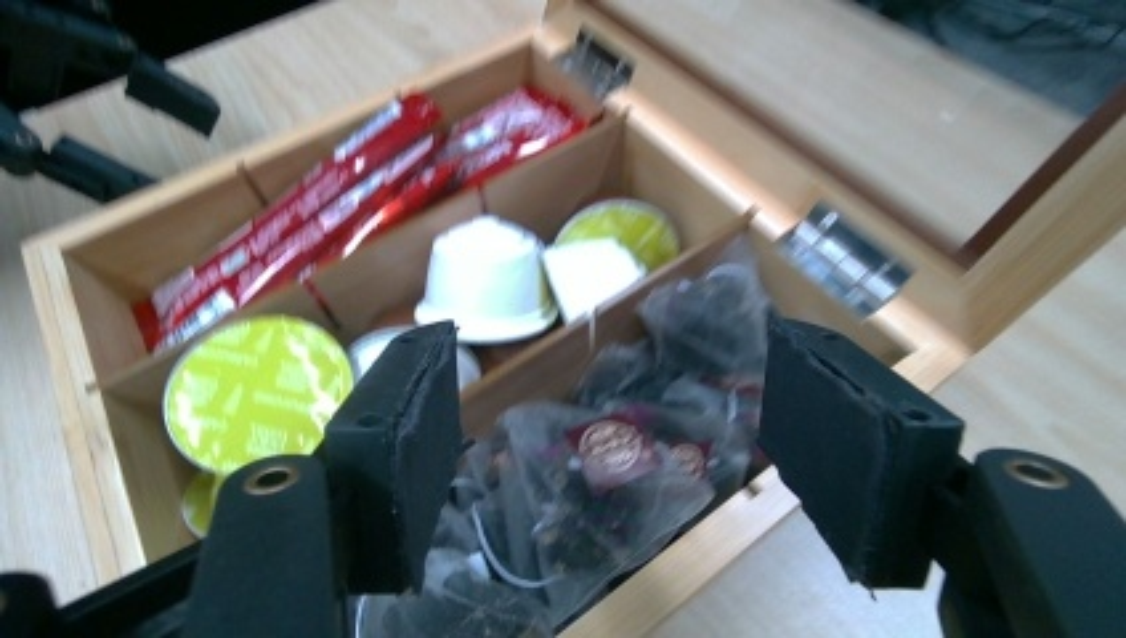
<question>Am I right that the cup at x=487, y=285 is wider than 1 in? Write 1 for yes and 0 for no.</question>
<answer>1</answer>
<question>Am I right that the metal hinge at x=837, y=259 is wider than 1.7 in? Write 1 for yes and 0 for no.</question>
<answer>0</answer>
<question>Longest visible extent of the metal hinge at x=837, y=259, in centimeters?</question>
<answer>3.7</answer>
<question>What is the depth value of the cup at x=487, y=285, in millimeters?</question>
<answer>196</answer>
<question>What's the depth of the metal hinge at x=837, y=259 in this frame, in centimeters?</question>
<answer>18.9</answer>
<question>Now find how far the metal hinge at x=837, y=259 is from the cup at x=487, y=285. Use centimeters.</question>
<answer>11.7</answer>
